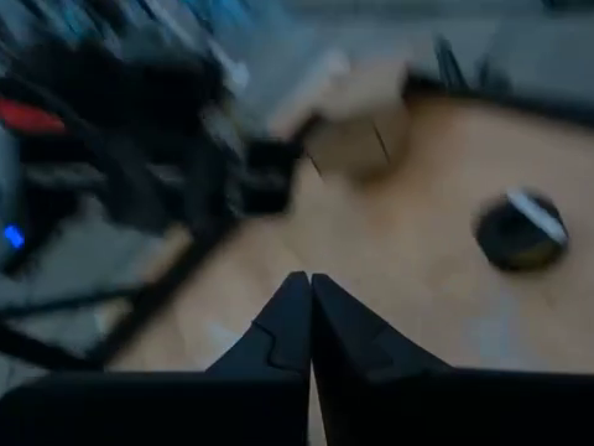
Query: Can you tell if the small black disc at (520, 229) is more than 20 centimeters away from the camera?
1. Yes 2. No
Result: 1
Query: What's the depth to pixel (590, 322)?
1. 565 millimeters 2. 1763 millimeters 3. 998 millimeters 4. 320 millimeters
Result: 4
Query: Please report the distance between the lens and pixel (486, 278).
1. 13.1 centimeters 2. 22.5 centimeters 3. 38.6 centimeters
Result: 3
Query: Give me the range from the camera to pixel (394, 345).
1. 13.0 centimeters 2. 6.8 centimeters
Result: 2
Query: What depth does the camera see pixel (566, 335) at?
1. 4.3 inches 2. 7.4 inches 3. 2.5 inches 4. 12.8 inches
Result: 4
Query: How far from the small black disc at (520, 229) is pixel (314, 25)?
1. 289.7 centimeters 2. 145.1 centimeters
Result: 1
